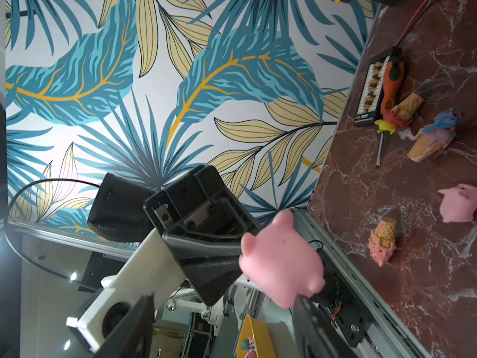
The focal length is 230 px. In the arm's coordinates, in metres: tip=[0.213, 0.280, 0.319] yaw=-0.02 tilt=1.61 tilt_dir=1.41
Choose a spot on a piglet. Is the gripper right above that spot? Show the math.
Piglet: pixel (283, 262)
Going straight down, the gripper lands: right of the image
Error right in the image ≈ 0.018 m (as if seen from straight overhead; perspective puts the point's pixel left of the landing spot)
Error up in the image ≈ 0.014 m
Image right, in the arm's axes = (cos(yaw), sin(yaw)) = (cos(-0.02), sin(-0.02)) = (1.000, -0.020)
Image up, in the arm's axes = (-sin(yaw), cos(yaw)) = (0.020, 1.000)
Move = error right × image right + error up × image up = 0.018 × (1.000, -0.020) + 0.014 × (0.020, 1.000) = (0.018, 0.014) m
Target = tip + move = (0.213, 0.280) + (0.018, 0.014) = (0.231, 0.294) m
Length of the move = √(0.018² + 0.014²) = 0.023 m
Lined up (within 0.02 m)? 0.023 ≥ 0.02, so no
